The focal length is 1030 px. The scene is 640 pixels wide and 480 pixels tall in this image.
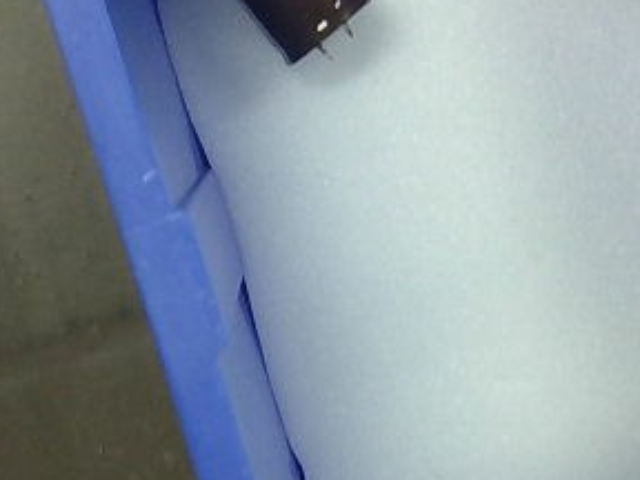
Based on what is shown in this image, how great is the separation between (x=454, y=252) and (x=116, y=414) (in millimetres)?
118

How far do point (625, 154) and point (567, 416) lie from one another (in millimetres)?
82

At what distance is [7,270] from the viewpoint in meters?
0.316

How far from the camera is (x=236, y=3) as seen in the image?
0.983 ft

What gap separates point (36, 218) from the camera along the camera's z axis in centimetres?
31.4

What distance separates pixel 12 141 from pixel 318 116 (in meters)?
0.094

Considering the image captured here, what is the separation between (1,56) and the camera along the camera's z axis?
1.007ft

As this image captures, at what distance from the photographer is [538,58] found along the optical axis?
30.7 cm

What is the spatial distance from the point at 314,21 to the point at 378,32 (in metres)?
0.030

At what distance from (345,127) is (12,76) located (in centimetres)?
10.2

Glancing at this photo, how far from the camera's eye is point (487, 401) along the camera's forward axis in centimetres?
32.1

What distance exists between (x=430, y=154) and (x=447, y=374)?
6.8 cm

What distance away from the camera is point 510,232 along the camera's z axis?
31.4 cm

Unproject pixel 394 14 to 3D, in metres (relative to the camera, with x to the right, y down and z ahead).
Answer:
(0.021, -0.066, 0.303)

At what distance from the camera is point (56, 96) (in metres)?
0.309

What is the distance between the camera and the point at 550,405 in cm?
32.3

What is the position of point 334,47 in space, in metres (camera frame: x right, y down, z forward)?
(0.004, -0.056, 0.304)

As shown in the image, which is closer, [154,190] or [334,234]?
[154,190]

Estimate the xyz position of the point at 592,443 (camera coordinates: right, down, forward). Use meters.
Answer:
(0.085, 0.064, 0.324)

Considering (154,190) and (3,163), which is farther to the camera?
(3,163)

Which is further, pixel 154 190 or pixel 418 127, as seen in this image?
pixel 418 127
